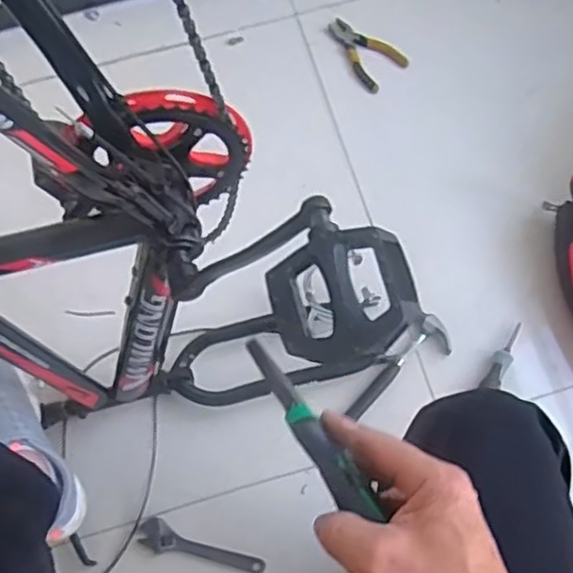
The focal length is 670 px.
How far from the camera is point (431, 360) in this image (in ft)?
3.327

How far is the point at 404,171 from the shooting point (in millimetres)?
1175

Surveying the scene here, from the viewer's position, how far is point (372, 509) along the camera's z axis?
35.1 cm

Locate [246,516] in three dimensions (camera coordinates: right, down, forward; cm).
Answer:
(-5.8, 34.7, 96.6)

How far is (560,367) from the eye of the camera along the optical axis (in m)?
1.028

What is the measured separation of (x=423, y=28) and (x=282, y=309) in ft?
3.269

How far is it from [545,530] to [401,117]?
0.865 meters

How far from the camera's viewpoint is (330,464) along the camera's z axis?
37.4 cm

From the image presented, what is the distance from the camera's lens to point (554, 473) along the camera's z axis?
20.11 inches

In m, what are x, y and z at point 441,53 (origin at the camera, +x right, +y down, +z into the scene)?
(0.287, -0.417, 1.269)

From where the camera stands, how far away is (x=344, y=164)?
3.841ft

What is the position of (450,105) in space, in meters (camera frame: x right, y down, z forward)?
(0.295, -0.314, 1.224)

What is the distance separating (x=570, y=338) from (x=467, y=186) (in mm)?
316

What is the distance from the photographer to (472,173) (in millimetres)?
1172

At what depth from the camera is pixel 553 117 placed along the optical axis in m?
1.202

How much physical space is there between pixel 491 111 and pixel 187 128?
0.807m

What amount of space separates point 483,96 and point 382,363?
1.782 ft

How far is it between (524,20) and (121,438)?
1041 millimetres
